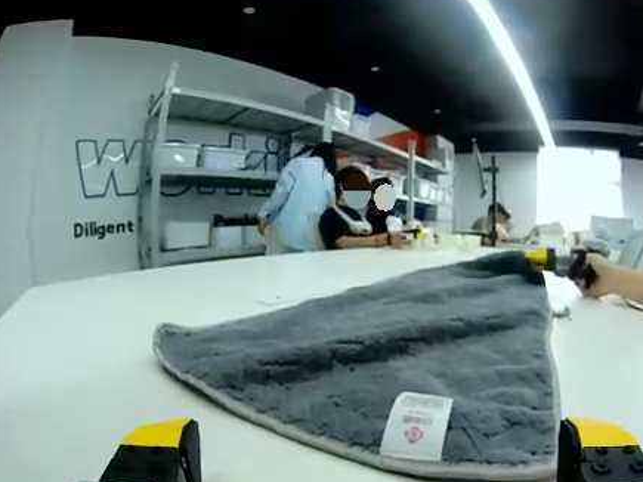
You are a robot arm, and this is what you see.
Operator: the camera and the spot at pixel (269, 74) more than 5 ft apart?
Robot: Yep.
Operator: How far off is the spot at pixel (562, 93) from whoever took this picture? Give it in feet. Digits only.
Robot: 9.6
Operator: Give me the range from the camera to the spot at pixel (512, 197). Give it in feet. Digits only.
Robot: 16.3
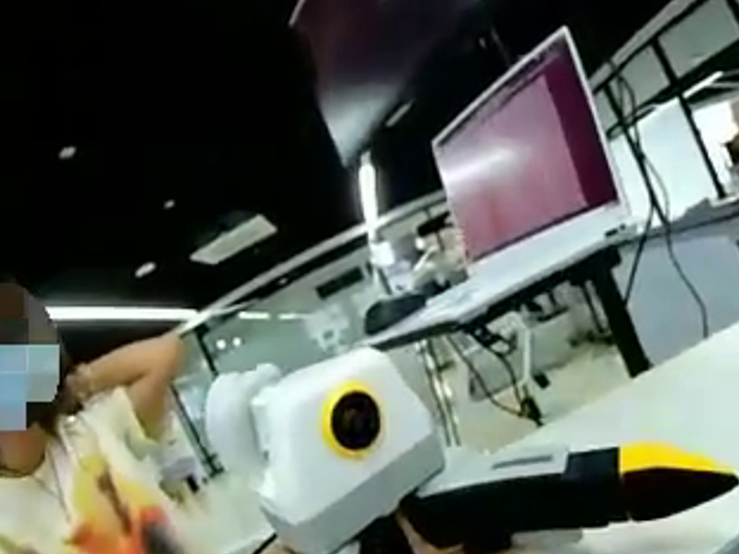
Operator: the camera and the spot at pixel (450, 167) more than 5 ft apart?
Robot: Nope.
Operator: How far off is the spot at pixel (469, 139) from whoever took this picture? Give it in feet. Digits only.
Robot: 2.4
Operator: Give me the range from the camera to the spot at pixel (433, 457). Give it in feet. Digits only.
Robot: 0.7
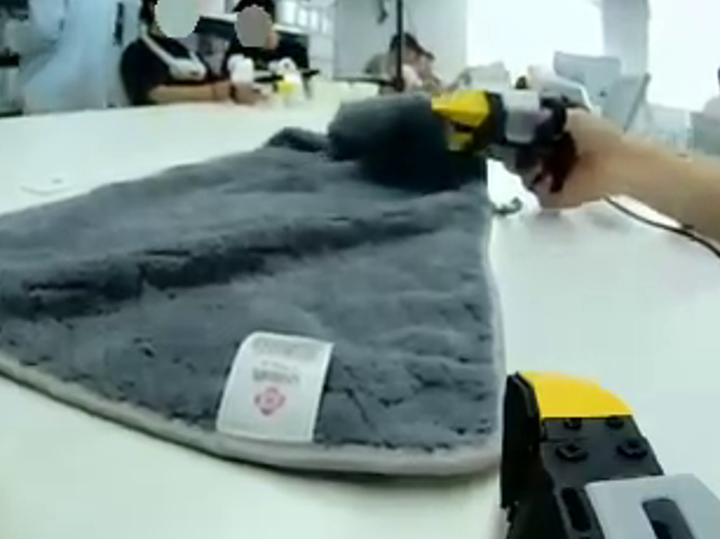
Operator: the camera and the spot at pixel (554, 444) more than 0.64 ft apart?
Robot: Nope.
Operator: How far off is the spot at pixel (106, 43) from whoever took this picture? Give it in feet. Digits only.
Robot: 5.6
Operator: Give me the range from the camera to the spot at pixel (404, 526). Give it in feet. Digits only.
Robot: 0.4
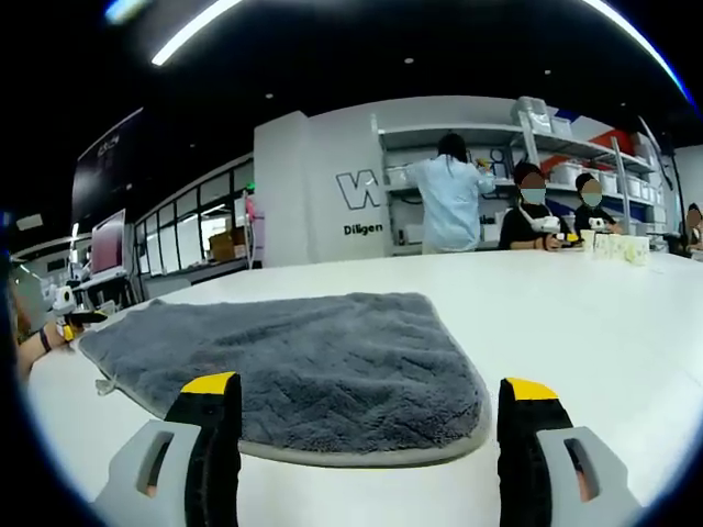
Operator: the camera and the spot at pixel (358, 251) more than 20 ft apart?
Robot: Nope.
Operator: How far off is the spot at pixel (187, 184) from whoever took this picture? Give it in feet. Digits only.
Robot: 11.6
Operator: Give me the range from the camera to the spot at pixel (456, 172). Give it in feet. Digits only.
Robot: 4.7
